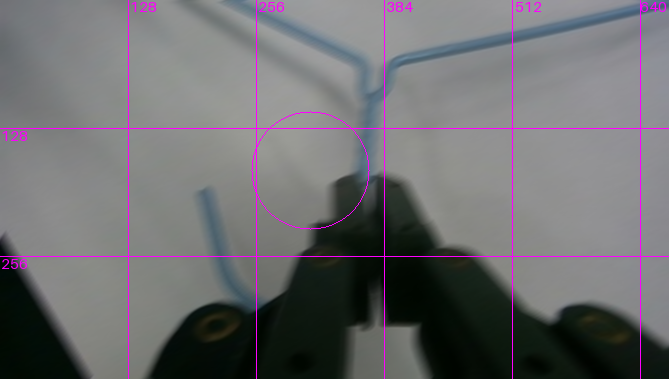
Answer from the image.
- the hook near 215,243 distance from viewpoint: 167 millimeters
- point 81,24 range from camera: 185 millimeters
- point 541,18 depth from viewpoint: 163 millimeters
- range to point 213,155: 171 millimeters
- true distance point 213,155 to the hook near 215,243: 44 millimeters
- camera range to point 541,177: 155 millimeters
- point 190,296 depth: 165 millimeters
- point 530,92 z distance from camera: 160 millimeters
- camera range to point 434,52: 166 millimeters
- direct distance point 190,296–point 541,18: 215 millimeters
